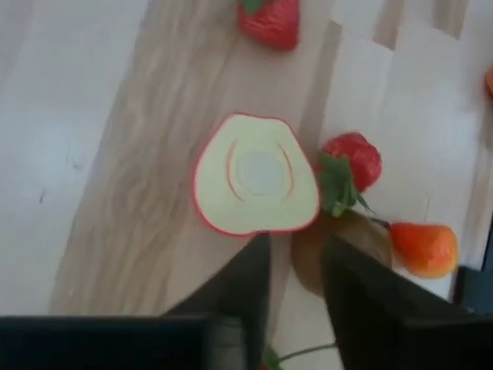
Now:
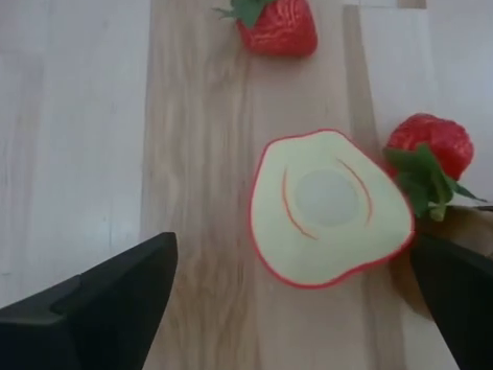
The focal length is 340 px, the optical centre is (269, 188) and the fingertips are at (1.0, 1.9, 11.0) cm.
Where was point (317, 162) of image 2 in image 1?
[262, 142]
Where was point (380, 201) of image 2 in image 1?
[300, 188]
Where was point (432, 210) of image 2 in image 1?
[334, 207]
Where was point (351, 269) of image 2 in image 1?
[259, 230]
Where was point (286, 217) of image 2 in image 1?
[225, 178]
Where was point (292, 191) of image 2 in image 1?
[235, 159]
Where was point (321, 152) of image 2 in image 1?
[268, 135]
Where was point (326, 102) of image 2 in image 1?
[287, 96]
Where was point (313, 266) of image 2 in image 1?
[233, 220]
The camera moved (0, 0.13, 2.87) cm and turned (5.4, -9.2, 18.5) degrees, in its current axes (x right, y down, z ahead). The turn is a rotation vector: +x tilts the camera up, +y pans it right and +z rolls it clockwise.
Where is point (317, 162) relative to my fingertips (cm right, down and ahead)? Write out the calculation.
Match in image 1: (262, 142)
Lens distortion: small, but the parallax is too slight for a reliable depth
Estimated depth ≈ 12.3 cm
Right of the camera = (x − centre x) × depth ÷ focal length = (317 − 269) × 12.3 ÷ 340 = 1.7 cm
Down from the camera = (y − centre y) × depth ÷ focal length = (162 − 188) × 12.3 ÷ 340 = -0.9 cm
Offset = (right, down, depth) − fingertips = (1.7, -0.9, 12.3) − (1.0, 1.9, 11.0) = (0.7, -2.8, 1.3) cm
Is that point where the fingertips would close? no
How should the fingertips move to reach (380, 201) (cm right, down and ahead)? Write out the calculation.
Match in image 1: (300, 188)
Lens distortion: small
With the camera's turn undone = (300, 188) rotated by (-5.4, 9.2, -18.5) degrees = (359, 201)
Disparity in x = 359 − 380 = -21 px
Pixels from centre = 359 − 269 = 90 px
Depth = (focal length × move right − pixels from centre × move ahead) ÷ disparity = (340 × 0 − 90 × 2.87) ÷ (-21) = (0 − 258.3) ÷ (-21) = -258.3 ÷ (-21) = 12.3 cm
Right of the camera = (x − centre x) × depth ÷ focal length = (380 − 269) × 12.3 ÷ 340 = 4.0 cm
Down from the camera = (y − centre y) × depth ÷ focal length = (201 − 188) × 12.3 ÷ 340 = 0.5 cm
Offset = (right, down, depth) − fingertips = (4.0, 0.5, 12.3) − (1.0, 1.9, 11.0) = (3.0, -1.4, 1.3) cm
Is that point where the fingertips would close? no
